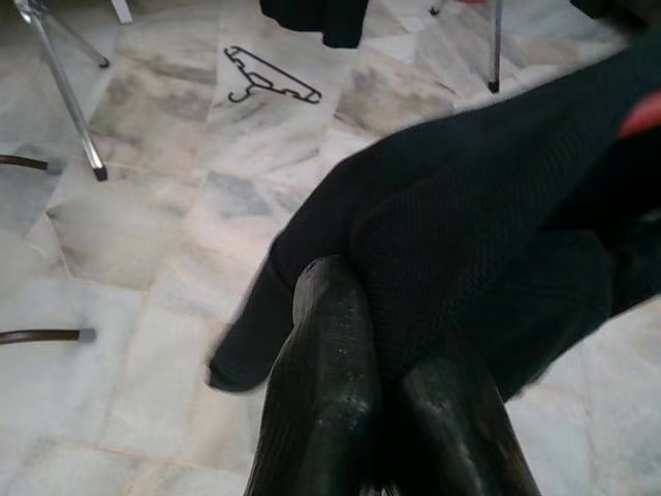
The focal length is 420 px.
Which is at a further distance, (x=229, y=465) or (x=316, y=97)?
(x=316, y=97)

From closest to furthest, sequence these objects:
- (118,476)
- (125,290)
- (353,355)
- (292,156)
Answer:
(353,355) → (118,476) → (125,290) → (292,156)

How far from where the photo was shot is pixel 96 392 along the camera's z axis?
0.720 meters

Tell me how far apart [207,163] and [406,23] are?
2.543 ft

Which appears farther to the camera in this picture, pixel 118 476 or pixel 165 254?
pixel 165 254

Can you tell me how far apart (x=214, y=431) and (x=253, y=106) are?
763 millimetres

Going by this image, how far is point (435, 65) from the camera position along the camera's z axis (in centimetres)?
116.8

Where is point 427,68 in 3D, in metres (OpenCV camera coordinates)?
(0.259, -0.501, 1.159)

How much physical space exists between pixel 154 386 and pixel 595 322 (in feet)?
2.495

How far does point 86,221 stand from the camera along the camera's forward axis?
0.875 meters

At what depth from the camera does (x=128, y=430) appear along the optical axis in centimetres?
69.5

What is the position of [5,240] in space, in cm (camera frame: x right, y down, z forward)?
(-67.3, -1.6, 84.8)

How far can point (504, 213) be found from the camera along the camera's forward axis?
6.6 cm

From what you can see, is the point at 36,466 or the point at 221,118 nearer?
the point at 36,466

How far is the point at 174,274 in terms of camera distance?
828 mm

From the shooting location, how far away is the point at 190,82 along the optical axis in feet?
3.627

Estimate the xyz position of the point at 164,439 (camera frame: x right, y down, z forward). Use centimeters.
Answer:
(-28.3, 32.0, 69.3)

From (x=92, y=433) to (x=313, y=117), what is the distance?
812mm

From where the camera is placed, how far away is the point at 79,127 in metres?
0.870

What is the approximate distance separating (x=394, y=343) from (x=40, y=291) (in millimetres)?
936

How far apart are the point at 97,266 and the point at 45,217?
0.588 feet

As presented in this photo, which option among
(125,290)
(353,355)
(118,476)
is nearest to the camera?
(353,355)

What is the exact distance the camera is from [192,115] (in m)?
1.042
